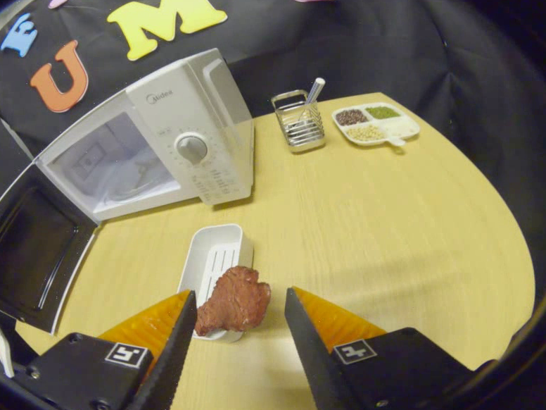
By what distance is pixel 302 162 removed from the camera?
40.4 centimetres

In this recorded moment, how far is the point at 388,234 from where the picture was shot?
0.255 m

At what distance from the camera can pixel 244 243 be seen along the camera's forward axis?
0.869 feet

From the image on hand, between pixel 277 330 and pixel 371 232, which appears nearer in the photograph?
pixel 277 330

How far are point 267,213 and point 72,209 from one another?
42.2cm

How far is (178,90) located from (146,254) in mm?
304

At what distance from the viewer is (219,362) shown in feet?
0.622

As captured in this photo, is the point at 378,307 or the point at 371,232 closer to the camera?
the point at 378,307

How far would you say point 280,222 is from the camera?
1.051 feet

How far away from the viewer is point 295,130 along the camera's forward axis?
0.420 metres

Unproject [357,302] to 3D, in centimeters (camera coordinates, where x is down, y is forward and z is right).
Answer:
(11.6, 20.9, 9.5)

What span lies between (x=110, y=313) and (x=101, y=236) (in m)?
0.243

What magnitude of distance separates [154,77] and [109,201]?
14.65 inches

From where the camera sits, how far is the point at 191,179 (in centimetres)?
31.6

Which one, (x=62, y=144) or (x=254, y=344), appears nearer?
(x=254, y=344)

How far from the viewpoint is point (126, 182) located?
442mm

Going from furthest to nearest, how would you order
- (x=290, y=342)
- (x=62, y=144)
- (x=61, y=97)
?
(x=61, y=97) → (x=62, y=144) → (x=290, y=342)

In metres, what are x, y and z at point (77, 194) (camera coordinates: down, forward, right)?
(-0.027, 0.358, -0.426)

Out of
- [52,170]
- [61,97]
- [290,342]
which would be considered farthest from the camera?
[61,97]

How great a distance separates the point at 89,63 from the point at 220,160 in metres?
0.780

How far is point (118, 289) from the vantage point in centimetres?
29.0

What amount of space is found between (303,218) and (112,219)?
17.83 inches

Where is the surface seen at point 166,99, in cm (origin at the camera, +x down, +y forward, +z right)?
(-14.2, 21.5, -11.9)
